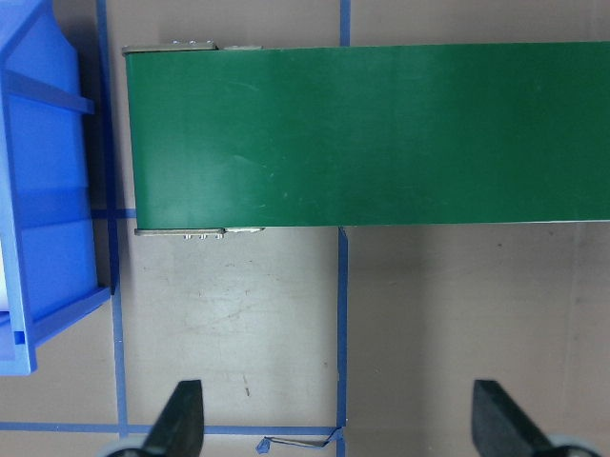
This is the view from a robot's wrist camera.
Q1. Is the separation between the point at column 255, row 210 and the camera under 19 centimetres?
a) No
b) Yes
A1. a

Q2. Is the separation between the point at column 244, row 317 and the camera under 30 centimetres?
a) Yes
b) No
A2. b

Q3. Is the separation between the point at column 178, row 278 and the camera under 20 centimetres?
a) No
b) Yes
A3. a

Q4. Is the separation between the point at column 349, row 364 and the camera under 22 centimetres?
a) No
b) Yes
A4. a

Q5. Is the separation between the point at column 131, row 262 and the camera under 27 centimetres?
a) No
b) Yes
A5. a

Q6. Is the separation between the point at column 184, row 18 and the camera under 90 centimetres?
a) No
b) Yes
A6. b

